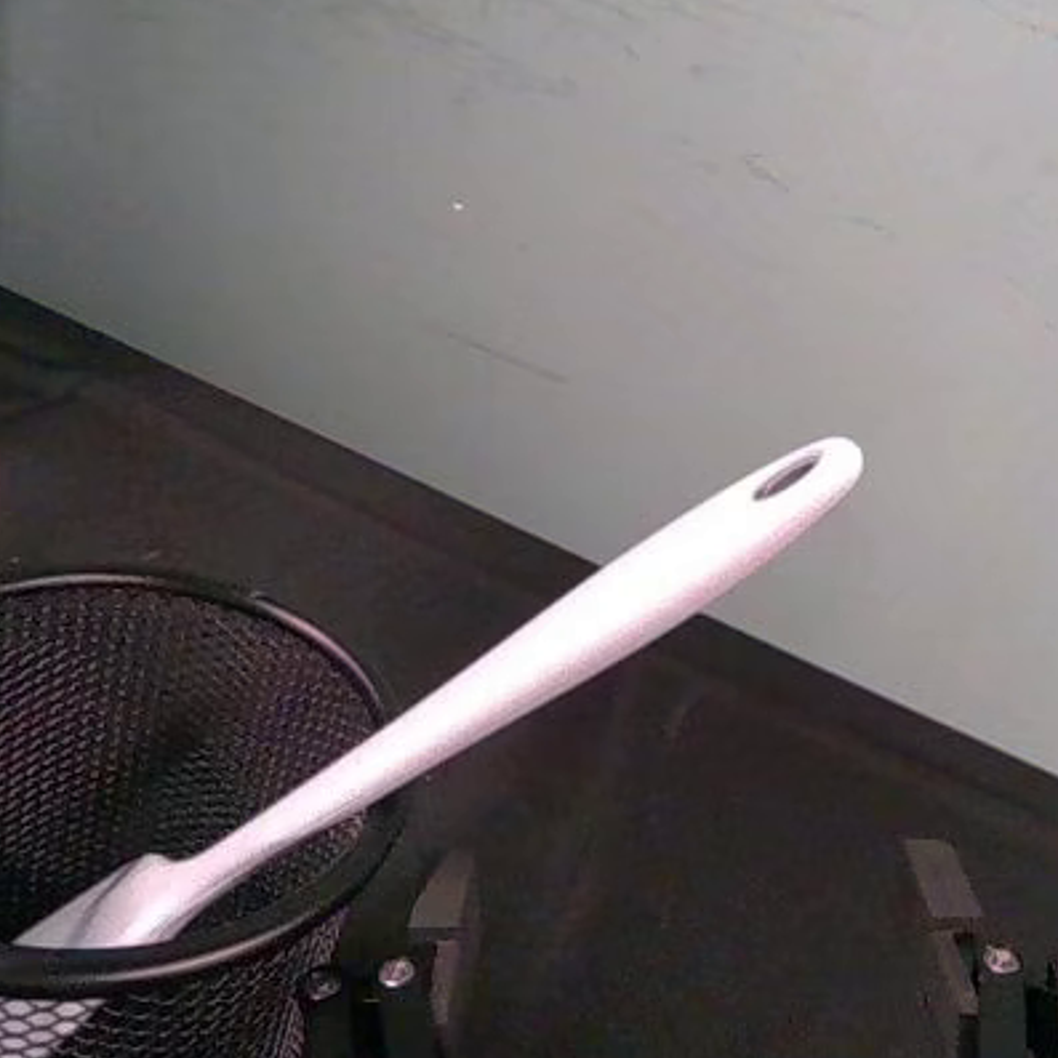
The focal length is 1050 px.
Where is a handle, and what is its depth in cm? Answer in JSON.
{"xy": [720, 542], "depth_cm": 14.3}
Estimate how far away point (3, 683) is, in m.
0.195
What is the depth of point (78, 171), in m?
0.808
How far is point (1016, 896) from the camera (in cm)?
36.4
